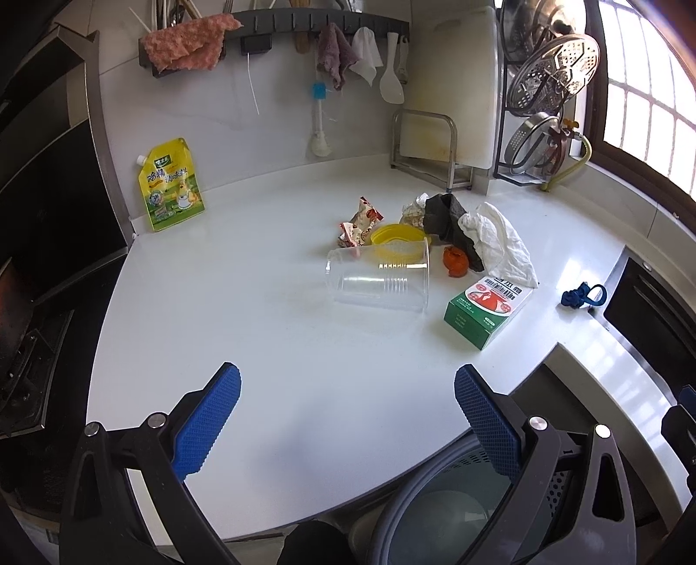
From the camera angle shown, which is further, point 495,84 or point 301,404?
point 495,84

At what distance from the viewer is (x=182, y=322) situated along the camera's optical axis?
257 mm

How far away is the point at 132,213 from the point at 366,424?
2.011ft

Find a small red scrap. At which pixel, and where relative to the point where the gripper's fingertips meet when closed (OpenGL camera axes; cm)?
(456, 261), offset (12.5, 6.9, -16.0)

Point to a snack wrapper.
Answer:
(359,222)

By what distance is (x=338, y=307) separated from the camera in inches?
10.64

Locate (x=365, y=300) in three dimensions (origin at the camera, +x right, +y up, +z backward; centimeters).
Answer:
(1.7, -0.9, -27.4)

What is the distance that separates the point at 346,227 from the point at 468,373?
0.256 m

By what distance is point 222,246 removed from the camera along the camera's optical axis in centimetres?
37.7

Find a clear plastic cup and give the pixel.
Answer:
[379, 280]

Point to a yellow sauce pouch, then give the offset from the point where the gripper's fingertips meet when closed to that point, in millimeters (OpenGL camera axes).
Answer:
[171,185], offset (-367, 254, -302)

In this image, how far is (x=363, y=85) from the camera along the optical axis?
0.496 metres

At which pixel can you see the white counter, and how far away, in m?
[270,348], 0.232 m

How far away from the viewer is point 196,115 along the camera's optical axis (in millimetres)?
392

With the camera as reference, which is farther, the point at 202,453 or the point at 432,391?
the point at 432,391

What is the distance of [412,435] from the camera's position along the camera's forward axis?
16.7 centimetres

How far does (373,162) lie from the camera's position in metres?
0.644

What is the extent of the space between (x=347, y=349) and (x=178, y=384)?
162 millimetres

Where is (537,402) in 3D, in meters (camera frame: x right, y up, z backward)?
(0.256, -0.151, -0.271)

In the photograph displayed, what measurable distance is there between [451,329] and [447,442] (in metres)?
0.112

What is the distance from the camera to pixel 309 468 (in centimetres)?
15.1

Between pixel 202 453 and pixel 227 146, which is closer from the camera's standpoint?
pixel 202 453

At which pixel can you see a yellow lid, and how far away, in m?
(398, 237), 0.366 m
